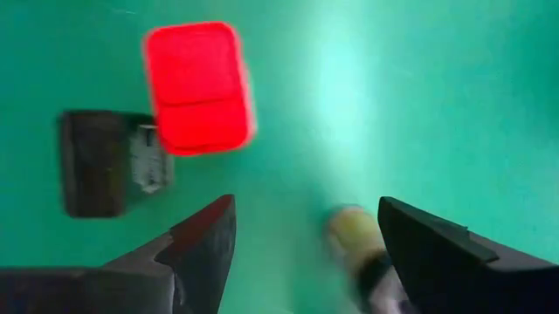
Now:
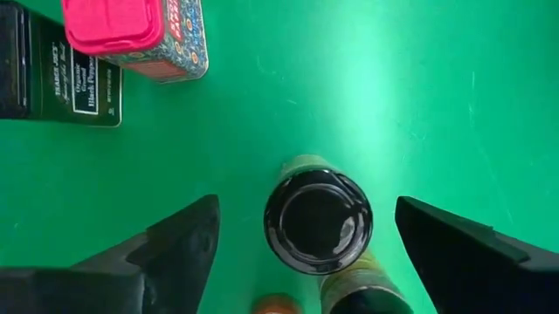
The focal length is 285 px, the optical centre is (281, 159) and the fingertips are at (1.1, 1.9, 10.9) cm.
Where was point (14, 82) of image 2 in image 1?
[113, 188]
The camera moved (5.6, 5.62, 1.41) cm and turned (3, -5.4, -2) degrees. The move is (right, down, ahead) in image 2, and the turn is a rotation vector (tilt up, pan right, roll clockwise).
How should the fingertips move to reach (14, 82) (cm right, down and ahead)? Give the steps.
Same point in image 1: (113, 188)
Lens distortion: small
Without the rotation = (113, 188) rotated by (-3, 5.4, 2) degrees = (145, 196)
Shift in x = 145 - 14 = 131 px
Pixels from centre = 145 - 281 = -136 px
Depth = (focal length × move right - pixels from centre × move ahead) / shift = (285 × 5.6 - (-136) × 1.41) / 131 = (1596 - (-191.76)) / 131 = 1787.76 / 131 = 13.6 cm
Right of the camera ≈ -12.9 cm
Down from the camera ≈ -3.7 cm
Offset = (right, down, depth) - fingertips = (-12.9, -3.7, 13.6) - (1.1, 1.9, 10.9) = (-14.0, -5.6, 2.7) cm
Between the fingers? no
